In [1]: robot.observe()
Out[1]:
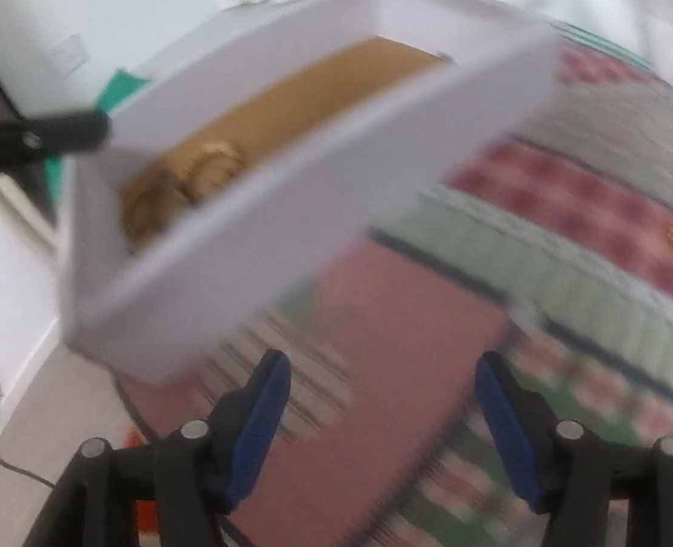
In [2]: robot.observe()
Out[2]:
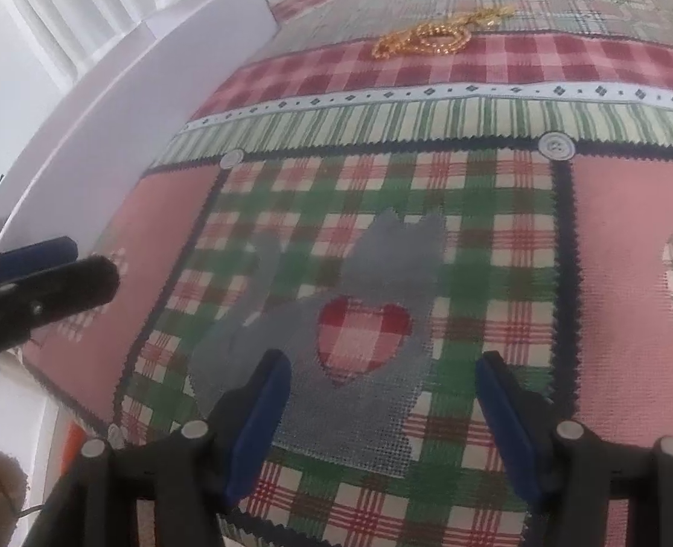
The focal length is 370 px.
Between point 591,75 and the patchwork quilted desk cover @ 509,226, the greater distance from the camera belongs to point 591,75.
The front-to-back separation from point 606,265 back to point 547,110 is 2 inches.
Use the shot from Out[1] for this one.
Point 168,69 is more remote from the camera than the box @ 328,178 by 18 inches.
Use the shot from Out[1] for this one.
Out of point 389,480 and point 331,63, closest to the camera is point 389,480.
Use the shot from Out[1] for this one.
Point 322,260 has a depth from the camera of 11 inches.
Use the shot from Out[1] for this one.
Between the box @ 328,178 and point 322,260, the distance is 3 inches.
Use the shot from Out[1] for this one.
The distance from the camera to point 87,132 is 4 inches.
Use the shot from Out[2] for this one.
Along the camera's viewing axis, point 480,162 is 8 inches out.
